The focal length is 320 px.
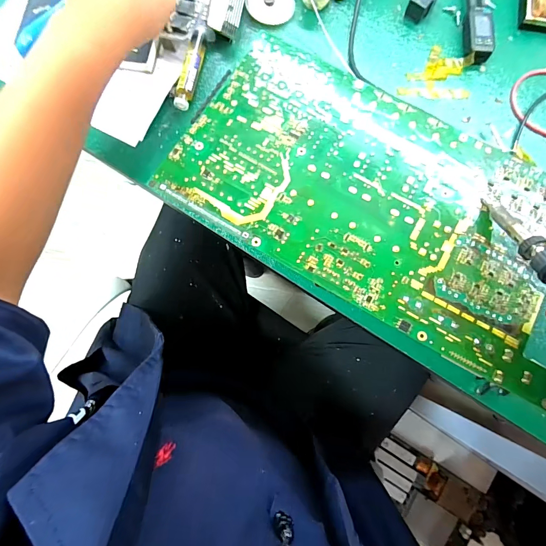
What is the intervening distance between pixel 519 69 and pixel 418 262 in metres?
0.28

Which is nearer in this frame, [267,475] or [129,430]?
[129,430]

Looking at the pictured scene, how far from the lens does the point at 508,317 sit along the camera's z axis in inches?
9.69

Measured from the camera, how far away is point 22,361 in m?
0.21

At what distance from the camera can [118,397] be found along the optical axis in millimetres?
198

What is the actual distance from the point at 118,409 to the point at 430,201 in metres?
0.28

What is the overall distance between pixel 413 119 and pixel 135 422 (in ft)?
1.09

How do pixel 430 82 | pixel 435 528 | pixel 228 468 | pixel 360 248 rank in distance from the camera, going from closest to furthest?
pixel 228 468, pixel 360 248, pixel 430 82, pixel 435 528

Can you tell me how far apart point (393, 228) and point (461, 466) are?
0.82 metres

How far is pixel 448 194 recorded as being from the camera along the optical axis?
0.919 feet

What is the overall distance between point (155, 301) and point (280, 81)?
0.35 meters

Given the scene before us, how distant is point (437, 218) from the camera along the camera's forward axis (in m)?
0.27

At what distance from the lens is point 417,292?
0.847 feet

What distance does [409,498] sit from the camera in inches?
30.53

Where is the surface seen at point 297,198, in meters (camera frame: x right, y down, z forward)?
(0.023, -0.066, 0.286)

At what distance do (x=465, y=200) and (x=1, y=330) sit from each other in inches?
14.35

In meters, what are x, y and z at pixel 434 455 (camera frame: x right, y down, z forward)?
(0.421, 0.476, 0.808)

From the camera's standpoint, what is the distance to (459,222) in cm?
27.2

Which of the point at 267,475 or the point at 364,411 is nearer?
the point at 267,475

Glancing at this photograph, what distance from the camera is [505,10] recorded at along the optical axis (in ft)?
1.22

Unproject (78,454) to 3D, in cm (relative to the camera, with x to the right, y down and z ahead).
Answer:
(-9.2, 8.7, 15.8)

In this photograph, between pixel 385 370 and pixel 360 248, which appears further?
pixel 385 370

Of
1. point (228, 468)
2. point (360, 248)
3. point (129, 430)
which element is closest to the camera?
point (129, 430)
